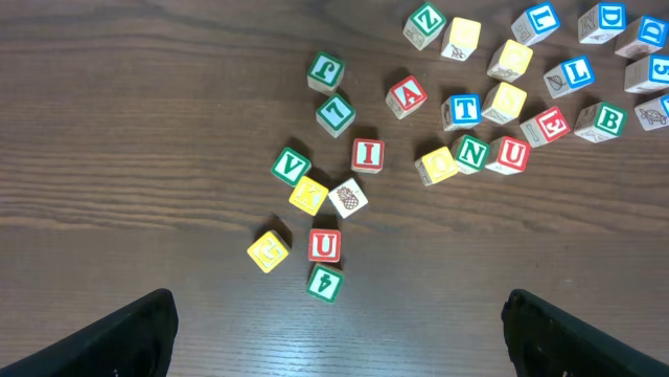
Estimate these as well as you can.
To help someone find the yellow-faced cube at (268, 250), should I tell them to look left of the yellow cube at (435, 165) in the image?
yes
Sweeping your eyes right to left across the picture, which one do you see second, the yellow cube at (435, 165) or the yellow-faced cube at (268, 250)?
the yellow-faced cube
